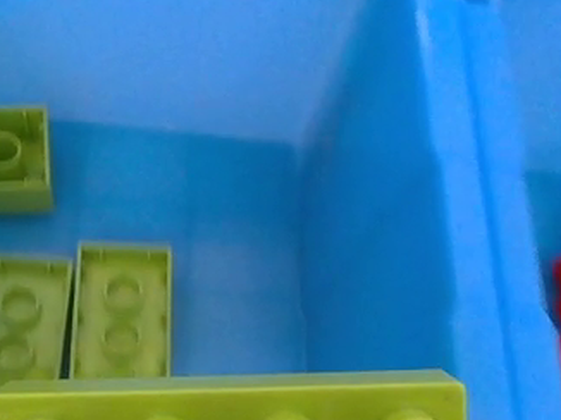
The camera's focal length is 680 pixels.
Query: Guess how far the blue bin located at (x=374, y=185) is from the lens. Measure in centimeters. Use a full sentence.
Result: In this image, the depth of the blue bin located at (x=374, y=185) is roughly 18.0 centimeters.
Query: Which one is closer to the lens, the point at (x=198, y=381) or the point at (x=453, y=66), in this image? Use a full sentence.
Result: Comparing the point at (x=198, y=381) with the point at (x=453, y=66), the nearer to the camera is the point at (x=198, y=381).
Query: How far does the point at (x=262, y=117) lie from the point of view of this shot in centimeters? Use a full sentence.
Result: The depth of the point at (x=262, y=117) is 25.1 centimeters.
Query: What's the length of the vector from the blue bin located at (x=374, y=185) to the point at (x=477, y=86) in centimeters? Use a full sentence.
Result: The distance of the blue bin located at (x=374, y=185) from the point at (x=477, y=86) is about 3.5 centimeters.
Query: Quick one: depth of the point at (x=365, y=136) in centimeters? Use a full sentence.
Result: The point at (x=365, y=136) appears at a camera distance of 19.0 centimeters.
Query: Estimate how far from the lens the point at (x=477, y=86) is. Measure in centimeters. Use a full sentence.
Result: From the viewpoint of this photo, the point at (x=477, y=86) is 16.0 centimeters away.
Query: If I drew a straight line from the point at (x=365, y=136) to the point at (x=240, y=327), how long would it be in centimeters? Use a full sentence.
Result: From the point at (x=365, y=136) to the point at (x=240, y=327) it is 8.4 centimeters.
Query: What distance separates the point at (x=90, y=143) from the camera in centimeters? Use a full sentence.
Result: The distance between the lens and the point at (x=90, y=143) is 25.4 centimeters.
